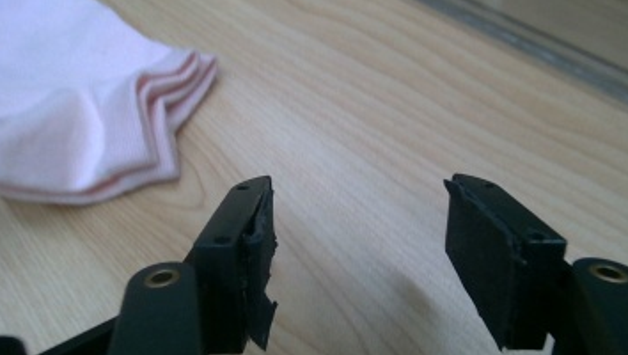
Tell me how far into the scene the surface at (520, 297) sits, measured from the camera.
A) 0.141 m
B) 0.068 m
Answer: B
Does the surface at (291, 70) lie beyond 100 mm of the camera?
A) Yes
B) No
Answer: A
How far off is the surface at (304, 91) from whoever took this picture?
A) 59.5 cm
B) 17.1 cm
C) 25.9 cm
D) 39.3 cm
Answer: B
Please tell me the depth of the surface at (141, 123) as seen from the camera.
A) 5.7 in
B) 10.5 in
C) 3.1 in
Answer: A
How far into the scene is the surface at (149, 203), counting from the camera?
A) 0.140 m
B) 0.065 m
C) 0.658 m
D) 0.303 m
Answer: A
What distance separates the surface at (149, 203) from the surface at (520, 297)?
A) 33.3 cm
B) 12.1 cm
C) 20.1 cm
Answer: B
